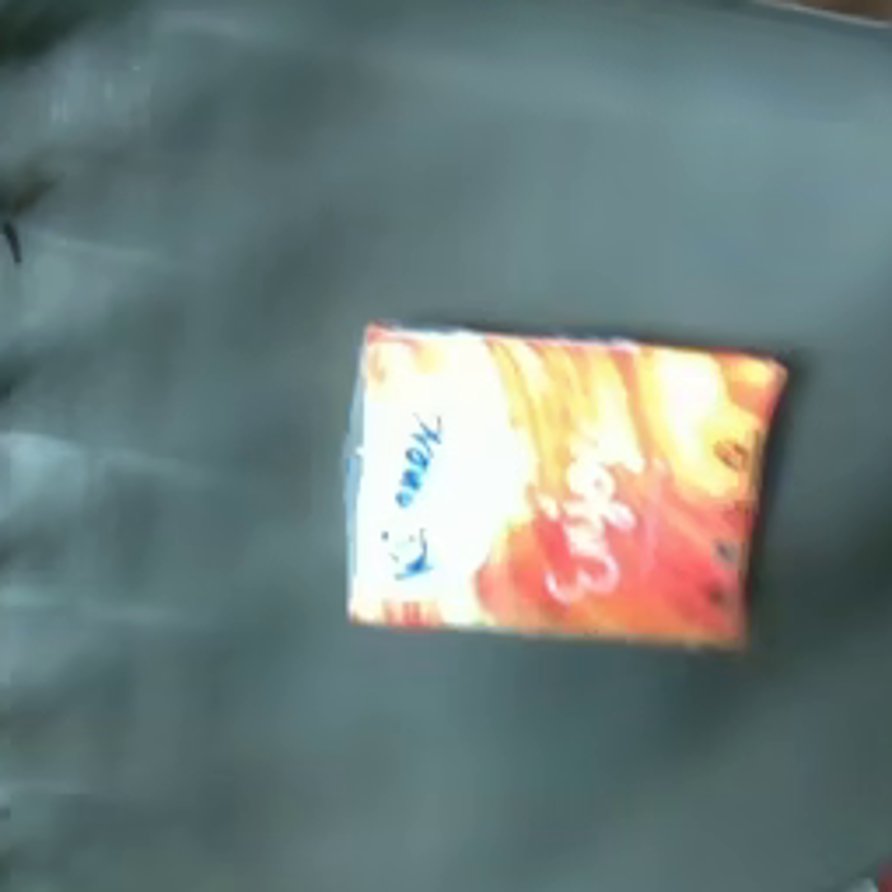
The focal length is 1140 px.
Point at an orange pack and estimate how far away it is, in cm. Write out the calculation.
Location: (554, 463)
Edge pixels: (351, 473), (756, 500)
Span in the image = sqrt((756 - 351)^2 + (500 - 473)^2) = 406 px
Real span: about 7.1 cm
Depth = focal length * real span / span in the image = 1140 * 7.1 / 406 = 19.9 cm
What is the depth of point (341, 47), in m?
0.214
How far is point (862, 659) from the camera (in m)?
0.237
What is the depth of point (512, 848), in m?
0.239
